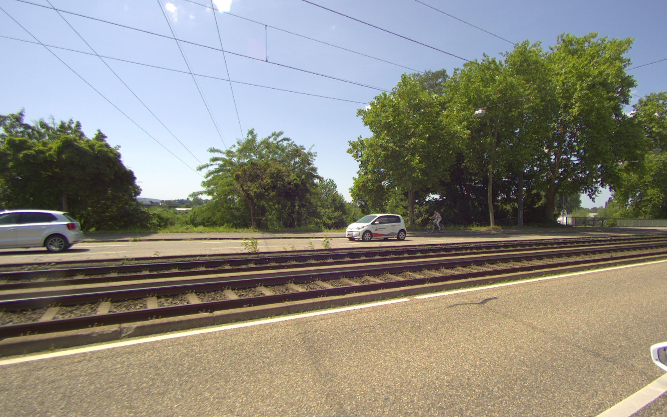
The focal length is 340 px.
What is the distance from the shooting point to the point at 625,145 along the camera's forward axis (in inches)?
1487

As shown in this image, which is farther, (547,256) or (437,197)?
(437,197)

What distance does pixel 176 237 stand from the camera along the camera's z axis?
17.3 meters

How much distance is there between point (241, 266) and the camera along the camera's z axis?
855cm

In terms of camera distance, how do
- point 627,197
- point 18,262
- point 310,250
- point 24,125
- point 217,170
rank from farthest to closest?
point 627,197, point 217,170, point 24,125, point 310,250, point 18,262

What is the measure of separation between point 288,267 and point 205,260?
2.83 meters

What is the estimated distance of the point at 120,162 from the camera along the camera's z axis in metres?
20.1

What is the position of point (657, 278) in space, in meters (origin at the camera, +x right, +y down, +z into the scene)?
(7.17, 1.45, 7.63)

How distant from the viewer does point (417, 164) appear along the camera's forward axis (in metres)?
24.6

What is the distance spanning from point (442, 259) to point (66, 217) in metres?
12.9

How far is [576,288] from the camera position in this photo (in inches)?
253

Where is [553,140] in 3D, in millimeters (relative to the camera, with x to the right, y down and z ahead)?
(23968, -7509, 37676)

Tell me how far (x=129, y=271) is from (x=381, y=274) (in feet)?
18.3

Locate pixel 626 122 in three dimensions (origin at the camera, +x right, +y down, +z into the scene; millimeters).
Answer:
(30594, -8999, 36058)

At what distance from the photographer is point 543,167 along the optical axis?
3682cm

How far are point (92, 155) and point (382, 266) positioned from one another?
18.0 meters

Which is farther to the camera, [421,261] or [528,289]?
[421,261]

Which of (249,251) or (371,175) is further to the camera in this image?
(371,175)

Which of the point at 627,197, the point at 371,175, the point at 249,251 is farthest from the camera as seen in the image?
the point at 627,197

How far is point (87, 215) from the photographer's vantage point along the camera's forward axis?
12.5m

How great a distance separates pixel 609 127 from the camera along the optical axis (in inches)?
1229

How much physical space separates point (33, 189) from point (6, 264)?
14.8 meters

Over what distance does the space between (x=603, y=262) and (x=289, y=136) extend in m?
32.5
